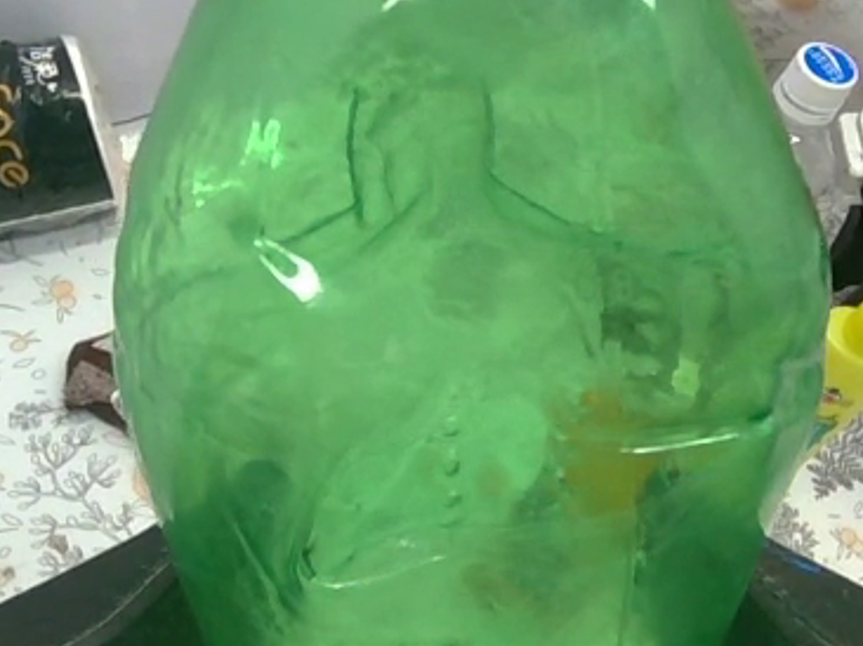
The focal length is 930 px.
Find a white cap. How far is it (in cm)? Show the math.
Pixel: (817, 78)
Edge pixels: (786, 67), (845, 102)
Size in pixels = √((845 − 786)² + (102 − 67)²) = 69 px
Physical size ≈ 3.1 cm
Depth = focal length × physical size ÷ size in pixels = 930 × 3.1 ÷ 69 = 41.8 cm
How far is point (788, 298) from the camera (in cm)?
7.0
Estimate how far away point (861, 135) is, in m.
0.442
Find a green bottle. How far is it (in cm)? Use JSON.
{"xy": [472, 286], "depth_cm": 6.0}
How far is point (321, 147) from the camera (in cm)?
6.1
